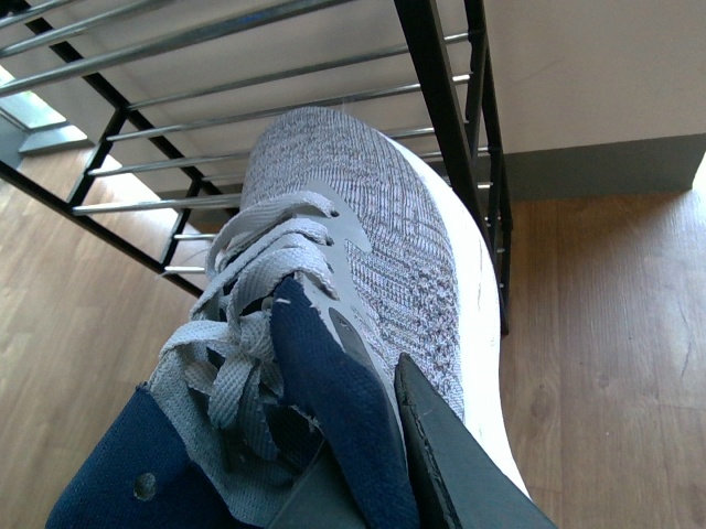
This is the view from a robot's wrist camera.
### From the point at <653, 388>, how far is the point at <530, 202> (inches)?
11.7 inches

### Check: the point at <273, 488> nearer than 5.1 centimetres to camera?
no

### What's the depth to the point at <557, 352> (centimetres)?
55.2 centimetres

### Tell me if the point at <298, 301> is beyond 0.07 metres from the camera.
yes

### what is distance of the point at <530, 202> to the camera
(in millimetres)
657 millimetres

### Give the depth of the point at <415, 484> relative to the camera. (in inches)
2.7 inches

